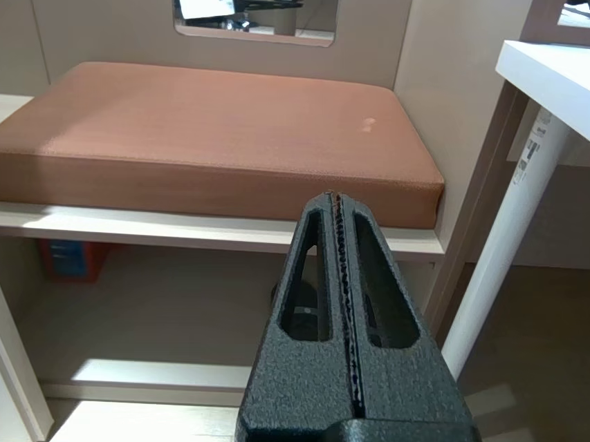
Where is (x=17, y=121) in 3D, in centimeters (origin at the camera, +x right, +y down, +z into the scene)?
(-41.7, -15.0, 66.1)

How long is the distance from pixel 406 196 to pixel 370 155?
0.086 meters

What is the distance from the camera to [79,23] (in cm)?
90.3

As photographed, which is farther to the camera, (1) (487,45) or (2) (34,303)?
(2) (34,303)

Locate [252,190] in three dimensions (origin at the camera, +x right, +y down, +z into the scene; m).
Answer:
(-0.063, -0.042, 0.644)

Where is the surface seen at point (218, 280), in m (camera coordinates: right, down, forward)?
(-0.181, 0.142, 1.034)

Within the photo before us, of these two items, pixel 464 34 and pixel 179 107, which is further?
pixel 179 107

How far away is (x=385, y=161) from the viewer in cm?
67.3

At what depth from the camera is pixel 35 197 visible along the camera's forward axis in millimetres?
643

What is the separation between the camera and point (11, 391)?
67.2cm

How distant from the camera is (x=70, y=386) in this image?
80.3cm

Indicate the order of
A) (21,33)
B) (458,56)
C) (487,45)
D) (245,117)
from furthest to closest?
(21,33), (245,117), (458,56), (487,45)

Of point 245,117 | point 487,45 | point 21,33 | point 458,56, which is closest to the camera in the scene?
point 487,45

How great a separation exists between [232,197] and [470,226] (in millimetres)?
340

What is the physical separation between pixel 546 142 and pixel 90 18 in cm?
86.8

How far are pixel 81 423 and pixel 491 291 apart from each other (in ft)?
2.435

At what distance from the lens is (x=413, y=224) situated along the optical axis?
68.1 cm

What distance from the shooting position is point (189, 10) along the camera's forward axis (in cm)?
92.5

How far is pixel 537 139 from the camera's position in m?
0.474

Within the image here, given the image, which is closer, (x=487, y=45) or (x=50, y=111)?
(x=487, y=45)

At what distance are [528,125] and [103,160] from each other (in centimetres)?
55.2

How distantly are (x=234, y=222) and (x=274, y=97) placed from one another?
1.001 ft

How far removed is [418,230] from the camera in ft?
2.246
